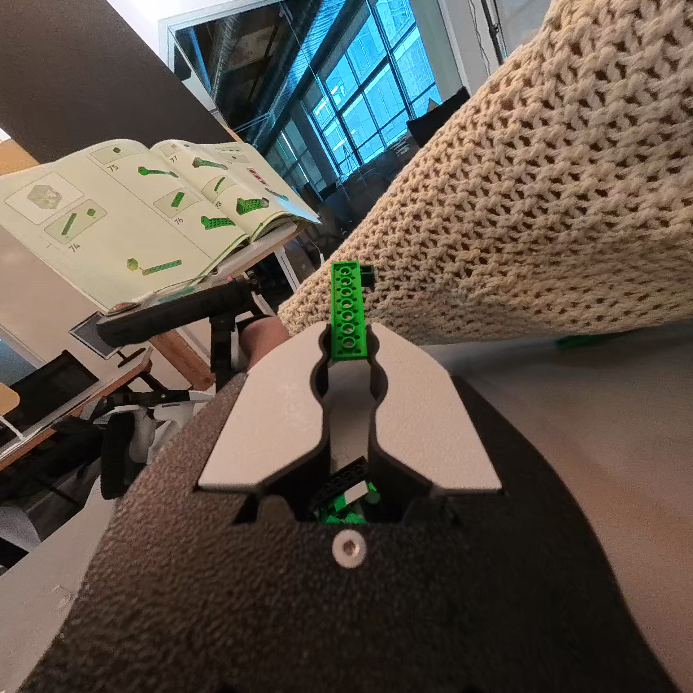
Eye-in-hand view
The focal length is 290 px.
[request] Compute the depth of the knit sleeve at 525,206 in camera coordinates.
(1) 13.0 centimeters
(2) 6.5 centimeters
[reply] 1
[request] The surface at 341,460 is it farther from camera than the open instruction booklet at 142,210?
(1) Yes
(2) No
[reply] 2
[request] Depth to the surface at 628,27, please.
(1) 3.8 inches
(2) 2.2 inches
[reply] 1
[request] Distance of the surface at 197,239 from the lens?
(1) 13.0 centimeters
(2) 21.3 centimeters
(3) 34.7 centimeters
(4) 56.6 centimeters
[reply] 3
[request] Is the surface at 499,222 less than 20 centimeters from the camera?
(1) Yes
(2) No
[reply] 1
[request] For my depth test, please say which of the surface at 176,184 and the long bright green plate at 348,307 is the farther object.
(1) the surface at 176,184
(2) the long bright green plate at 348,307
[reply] 1
